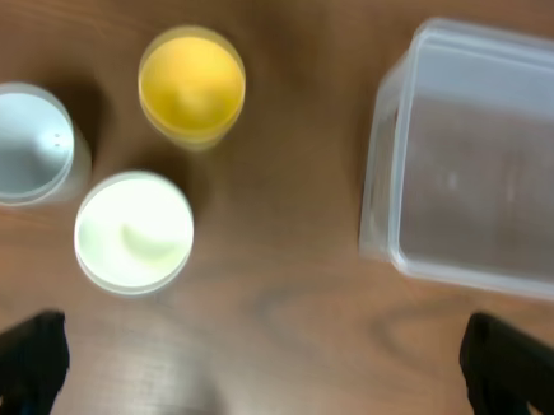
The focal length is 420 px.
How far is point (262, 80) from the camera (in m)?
0.383
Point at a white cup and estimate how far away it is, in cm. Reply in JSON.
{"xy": [135, 218], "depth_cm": 34.6}
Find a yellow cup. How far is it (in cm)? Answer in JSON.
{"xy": [192, 69], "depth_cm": 33.5}
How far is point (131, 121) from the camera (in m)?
0.365
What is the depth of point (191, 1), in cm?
38.3
